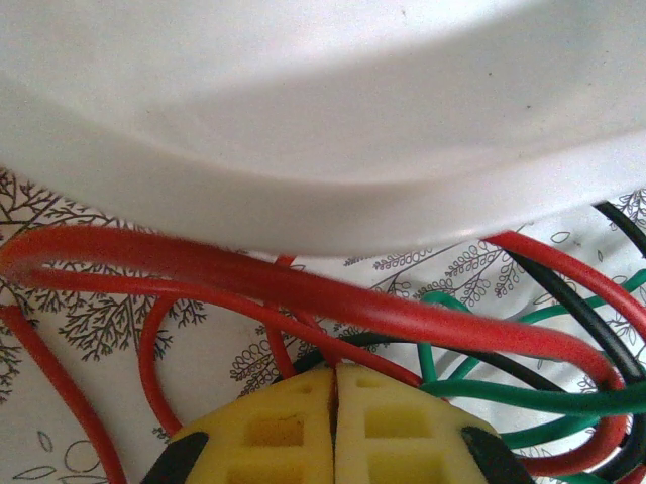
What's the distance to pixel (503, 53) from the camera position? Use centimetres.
It's roughly 11.2 centimetres from the lens.
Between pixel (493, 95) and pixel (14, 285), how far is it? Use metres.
Somewhere around 0.129 metres.
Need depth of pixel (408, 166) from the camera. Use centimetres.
Maybe 10.5 centimetres.
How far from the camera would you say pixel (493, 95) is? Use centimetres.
It's roughly 11.1 centimetres from the lens.
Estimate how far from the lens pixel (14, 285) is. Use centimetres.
Approximately 8.5 centimetres.
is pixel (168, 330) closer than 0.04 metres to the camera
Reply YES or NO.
NO
